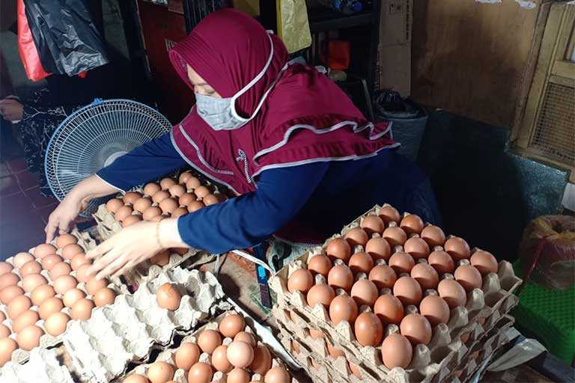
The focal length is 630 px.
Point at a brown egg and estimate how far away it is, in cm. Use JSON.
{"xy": [368, 329], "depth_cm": 94.7}
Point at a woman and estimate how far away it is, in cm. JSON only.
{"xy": [256, 153], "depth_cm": 123.1}
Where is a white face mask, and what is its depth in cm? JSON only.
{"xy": [227, 105], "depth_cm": 121.0}
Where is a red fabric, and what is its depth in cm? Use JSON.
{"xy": [279, 112], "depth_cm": 118.3}
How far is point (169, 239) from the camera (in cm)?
116.1
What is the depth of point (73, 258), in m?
1.29
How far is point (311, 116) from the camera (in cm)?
116.6
